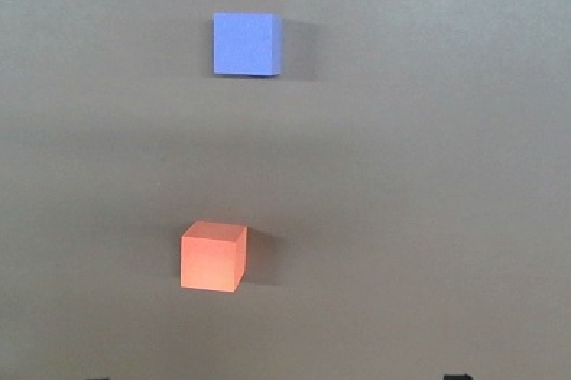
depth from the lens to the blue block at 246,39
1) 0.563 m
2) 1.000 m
1
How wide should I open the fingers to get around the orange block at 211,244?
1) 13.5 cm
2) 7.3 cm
2
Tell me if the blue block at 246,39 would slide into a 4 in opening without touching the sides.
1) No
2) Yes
2
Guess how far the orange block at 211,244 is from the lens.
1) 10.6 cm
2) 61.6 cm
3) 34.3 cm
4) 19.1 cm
2
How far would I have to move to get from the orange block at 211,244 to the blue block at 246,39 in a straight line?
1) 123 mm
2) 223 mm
2
